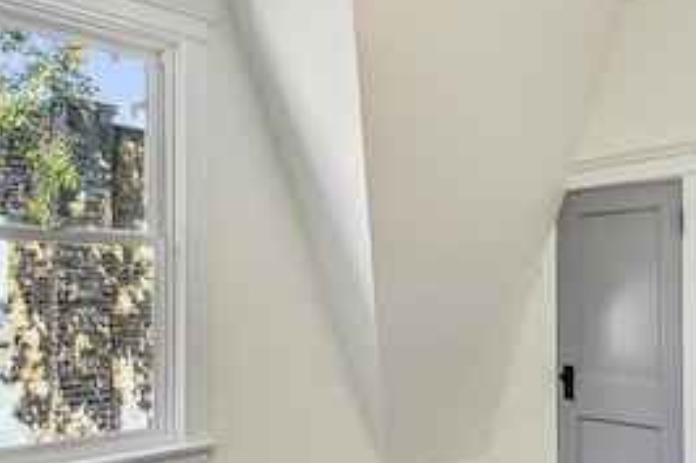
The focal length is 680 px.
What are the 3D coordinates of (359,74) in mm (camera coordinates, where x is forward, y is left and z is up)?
(2375, -65, 519)

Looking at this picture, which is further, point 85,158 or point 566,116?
point 566,116

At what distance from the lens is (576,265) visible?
3.22 m

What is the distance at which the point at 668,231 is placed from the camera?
9.27ft

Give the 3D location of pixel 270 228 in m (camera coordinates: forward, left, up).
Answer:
(2.92, 0.29, 0.00)

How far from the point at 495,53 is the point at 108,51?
4.74ft

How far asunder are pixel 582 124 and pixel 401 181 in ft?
3.69

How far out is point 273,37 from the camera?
8.83ft

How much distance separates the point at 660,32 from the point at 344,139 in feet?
5.09

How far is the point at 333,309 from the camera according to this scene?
3043mm

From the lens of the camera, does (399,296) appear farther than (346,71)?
Yes

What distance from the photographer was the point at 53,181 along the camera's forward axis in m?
2.54

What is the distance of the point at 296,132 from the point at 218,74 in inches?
14.7

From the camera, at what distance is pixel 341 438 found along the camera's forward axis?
10.2 ft

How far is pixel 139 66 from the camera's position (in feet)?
9.13

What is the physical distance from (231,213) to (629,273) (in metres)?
1.78

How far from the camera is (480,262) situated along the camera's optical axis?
122 inches

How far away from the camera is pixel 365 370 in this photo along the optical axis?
3.04 m

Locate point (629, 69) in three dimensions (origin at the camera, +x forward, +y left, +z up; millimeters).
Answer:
(3060, -1325, 749)

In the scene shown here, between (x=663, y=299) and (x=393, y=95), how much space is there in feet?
4.90

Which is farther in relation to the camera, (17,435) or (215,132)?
(215,132)
